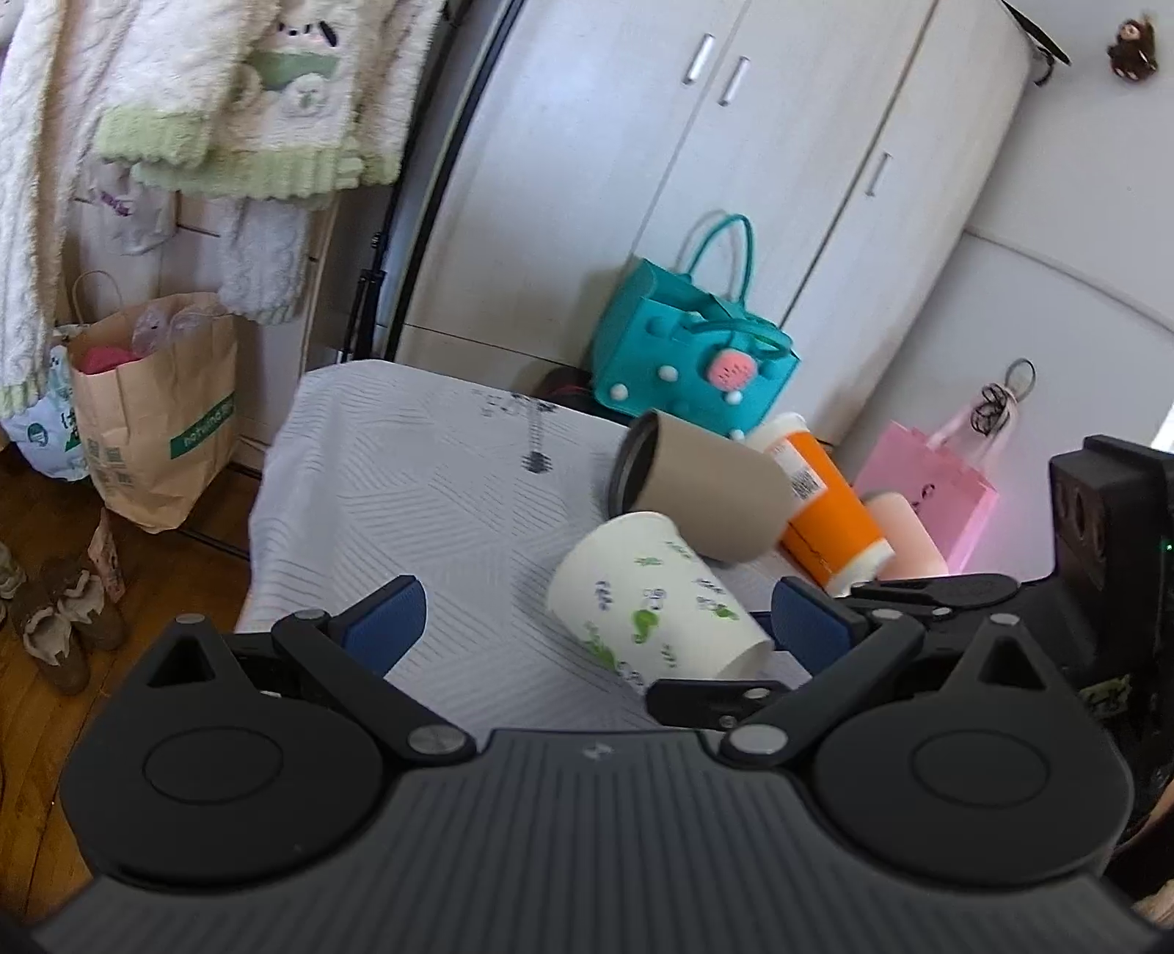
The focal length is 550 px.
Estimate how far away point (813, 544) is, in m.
0.366
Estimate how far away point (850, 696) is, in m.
0.066
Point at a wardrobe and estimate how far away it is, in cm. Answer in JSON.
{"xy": [585, 137], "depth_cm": 75.6}
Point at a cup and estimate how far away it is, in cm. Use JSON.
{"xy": [633, 591], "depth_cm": 20.6}
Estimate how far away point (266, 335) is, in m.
0.921
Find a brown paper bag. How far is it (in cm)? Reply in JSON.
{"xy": [156, 422], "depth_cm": 63.3}
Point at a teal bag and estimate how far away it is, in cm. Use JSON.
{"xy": [679, 349], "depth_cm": 78.5}
